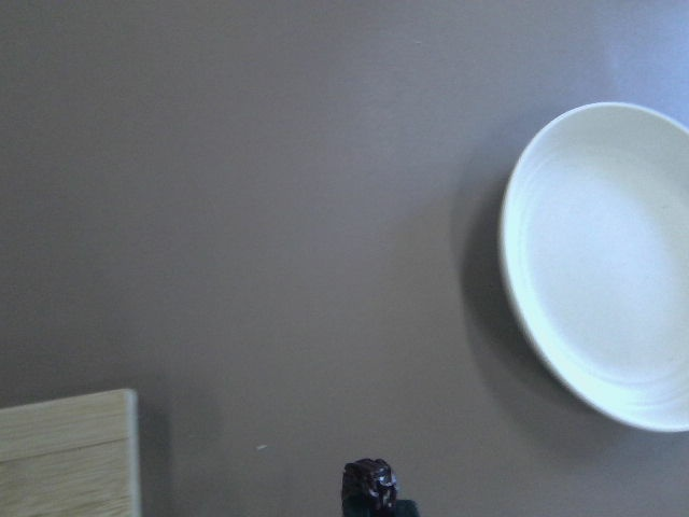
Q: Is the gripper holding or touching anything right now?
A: No, it doesn't appear to be holding anything; only a dark, shiny tip shows at the bottom edge.
Q: Kindly provide the distance between the surface at (x=233, y=467) and the spot at (x=368, y=486). Measure in cm. Digits only.
A: 11.2
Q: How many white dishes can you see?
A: There is one white dish.
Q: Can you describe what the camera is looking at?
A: The camera looks down on a plain grey-brown surface with an empty white dish on the right, partly cut off by the edge of the view. The corner of a light wooden board or block shows at the lower left. A dark, glossy tip pokes in at the bottom, and the rest of the surface is mostly bare.
